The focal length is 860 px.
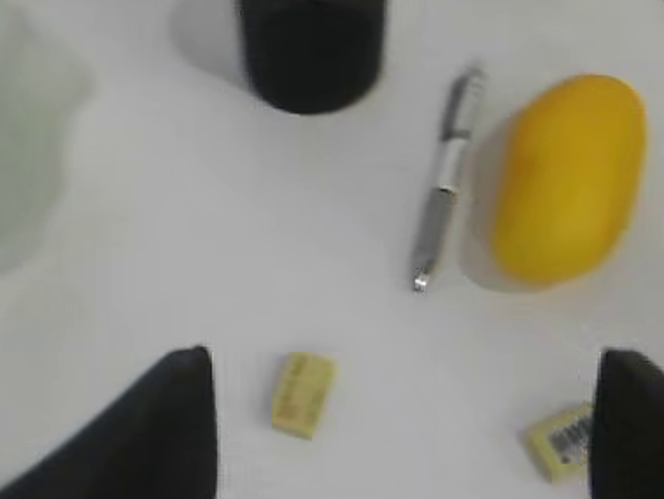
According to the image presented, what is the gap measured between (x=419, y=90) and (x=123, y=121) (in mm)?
156

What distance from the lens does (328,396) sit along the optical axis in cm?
37.7

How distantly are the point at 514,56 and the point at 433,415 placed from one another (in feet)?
0.687

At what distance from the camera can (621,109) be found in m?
0.396

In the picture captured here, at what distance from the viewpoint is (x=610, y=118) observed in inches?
15.40

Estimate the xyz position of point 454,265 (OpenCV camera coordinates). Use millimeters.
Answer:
(58, 7, 405)

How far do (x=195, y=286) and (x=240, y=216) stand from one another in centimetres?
4.1

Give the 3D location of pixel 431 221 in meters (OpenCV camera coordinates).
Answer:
(0.047, -0.013, 0.407)

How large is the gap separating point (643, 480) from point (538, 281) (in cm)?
29.0

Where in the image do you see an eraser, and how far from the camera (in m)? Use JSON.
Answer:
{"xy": [302, 391], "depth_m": 0.367}

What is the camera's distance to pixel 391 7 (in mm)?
486

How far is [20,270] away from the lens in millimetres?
409

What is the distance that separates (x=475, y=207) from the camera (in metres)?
0.421

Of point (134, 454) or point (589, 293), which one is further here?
point (589, 293)

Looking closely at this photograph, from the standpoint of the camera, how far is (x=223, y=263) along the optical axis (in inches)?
16.06

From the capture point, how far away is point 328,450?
0.366m

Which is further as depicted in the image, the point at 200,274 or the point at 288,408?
the point at 200,274

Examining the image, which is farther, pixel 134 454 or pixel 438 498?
pixel 438 498
